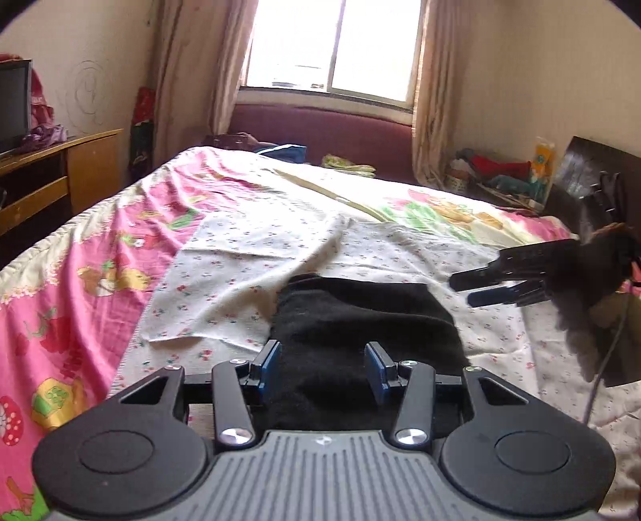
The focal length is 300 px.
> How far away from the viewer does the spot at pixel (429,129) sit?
76.5 in.
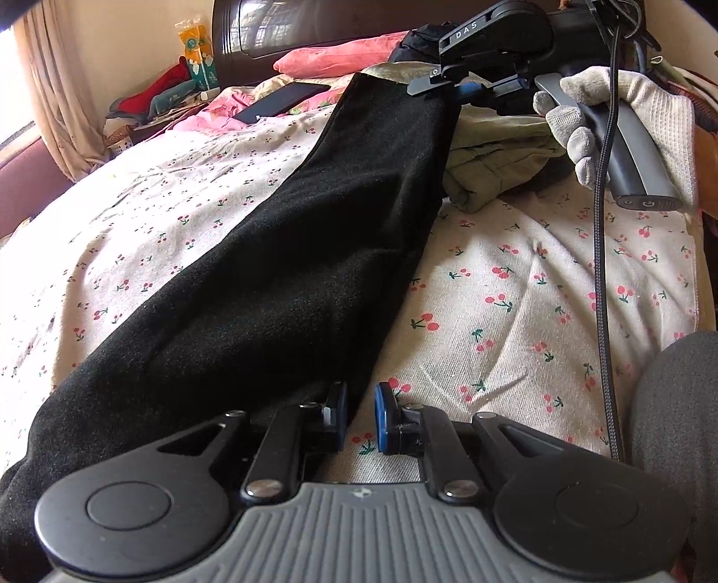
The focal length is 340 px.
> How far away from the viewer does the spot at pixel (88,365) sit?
5.7 in.
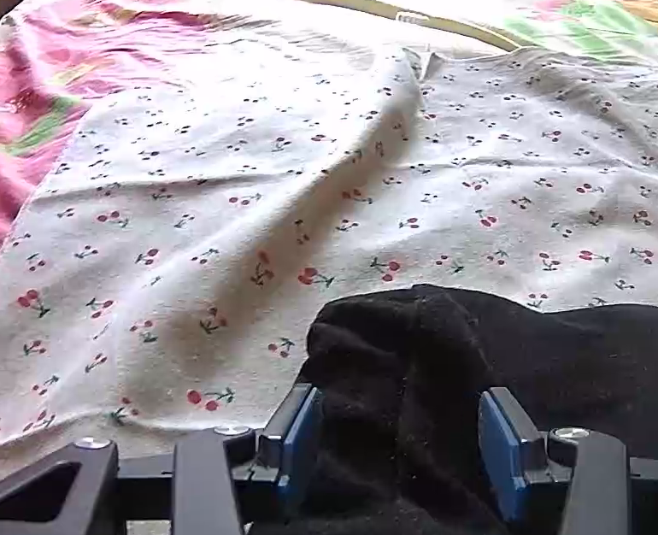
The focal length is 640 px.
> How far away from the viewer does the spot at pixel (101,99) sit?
20.5 in.
